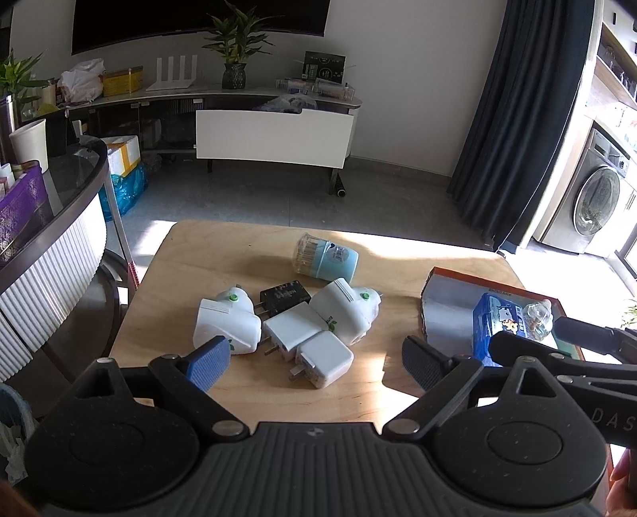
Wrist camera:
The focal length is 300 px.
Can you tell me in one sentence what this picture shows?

A black gripper reaches toward a wooden table holding several white plug adapters, a black one, a clear container with a light blue label and an open box of small items.

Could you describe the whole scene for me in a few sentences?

A black two-fingered gripper is in the foreground, facing a light wooden table with a cluster of white and black plug adapters, a blue-labelled container lying on its side and an open box holding a blue packet. Behind it, a cluttered console with a potted plant and a white router stands below a dark screen on the wall. A dark curtain and a front-loading washing machine are on the right, and a dark round table with a white cup is on the left.

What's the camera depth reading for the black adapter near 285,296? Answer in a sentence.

I'd say 29.5 centimetres.

